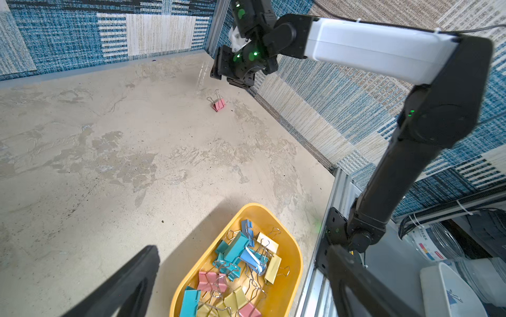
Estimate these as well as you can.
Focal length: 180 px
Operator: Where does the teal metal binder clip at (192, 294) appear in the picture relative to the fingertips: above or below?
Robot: Below
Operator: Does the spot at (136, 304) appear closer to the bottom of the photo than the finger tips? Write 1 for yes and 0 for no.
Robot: 1
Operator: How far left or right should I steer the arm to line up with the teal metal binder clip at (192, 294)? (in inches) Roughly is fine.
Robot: 3 inches left
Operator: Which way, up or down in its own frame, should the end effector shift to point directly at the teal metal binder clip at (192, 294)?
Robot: Down
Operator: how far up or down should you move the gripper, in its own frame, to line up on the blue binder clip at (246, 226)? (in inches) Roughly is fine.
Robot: 9 inches down
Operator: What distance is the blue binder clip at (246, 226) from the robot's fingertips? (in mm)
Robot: Roughly 308 millimeters
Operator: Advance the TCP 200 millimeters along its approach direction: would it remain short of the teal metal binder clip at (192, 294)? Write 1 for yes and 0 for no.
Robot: 0
